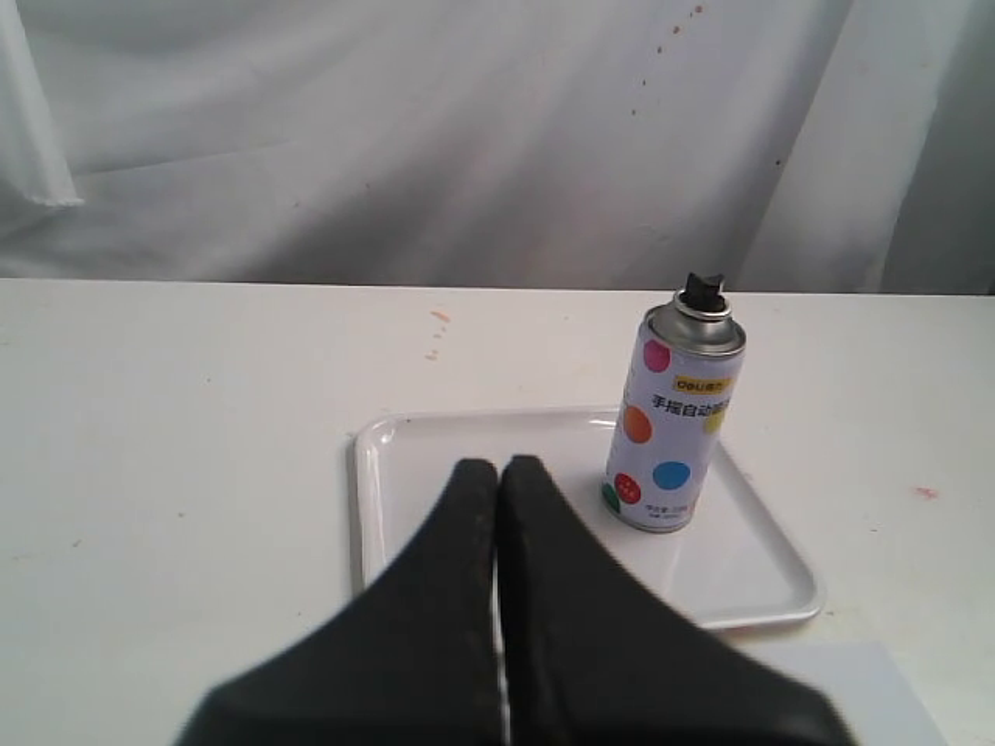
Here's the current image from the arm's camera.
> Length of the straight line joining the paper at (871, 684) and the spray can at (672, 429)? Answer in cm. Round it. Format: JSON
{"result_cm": 16}
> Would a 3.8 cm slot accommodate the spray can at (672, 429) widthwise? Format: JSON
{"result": false}
